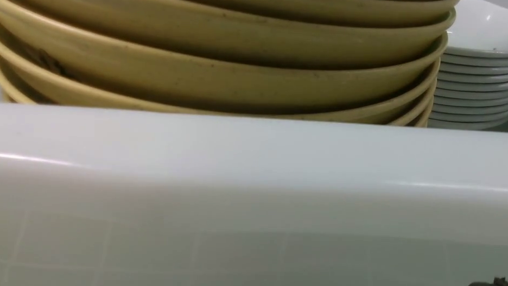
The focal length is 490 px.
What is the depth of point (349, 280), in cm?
16.2
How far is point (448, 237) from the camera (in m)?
0.14
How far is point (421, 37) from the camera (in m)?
0.19
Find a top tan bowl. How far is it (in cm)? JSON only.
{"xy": [176, 25], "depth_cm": 15.0}
